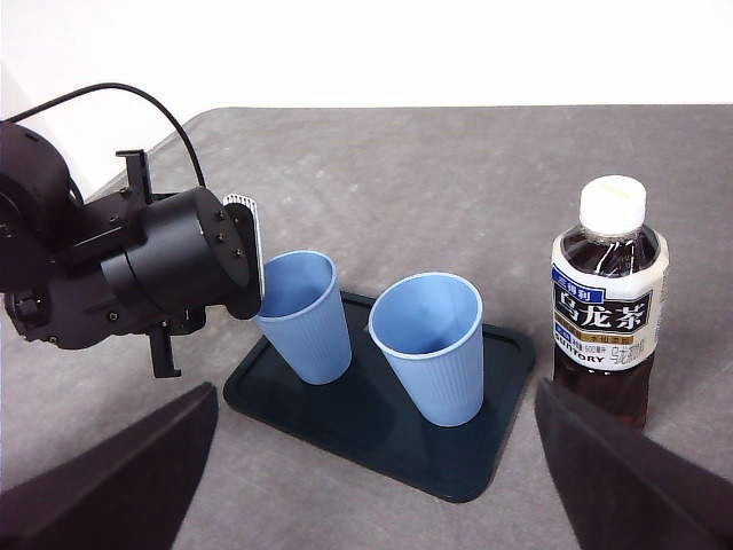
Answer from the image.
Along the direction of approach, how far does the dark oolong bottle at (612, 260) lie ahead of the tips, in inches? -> ~5.9 in
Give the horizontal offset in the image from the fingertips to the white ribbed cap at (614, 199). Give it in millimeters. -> right 121 mm
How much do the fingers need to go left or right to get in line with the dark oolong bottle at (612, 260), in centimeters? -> right 12.3 cm
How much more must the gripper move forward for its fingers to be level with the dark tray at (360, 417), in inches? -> ~10.4 in
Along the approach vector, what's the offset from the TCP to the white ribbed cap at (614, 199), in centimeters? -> ~15.5 cm
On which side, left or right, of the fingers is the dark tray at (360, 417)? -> left
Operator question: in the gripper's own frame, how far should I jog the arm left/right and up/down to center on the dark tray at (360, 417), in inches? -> left 0.5 in and down 8.0 in
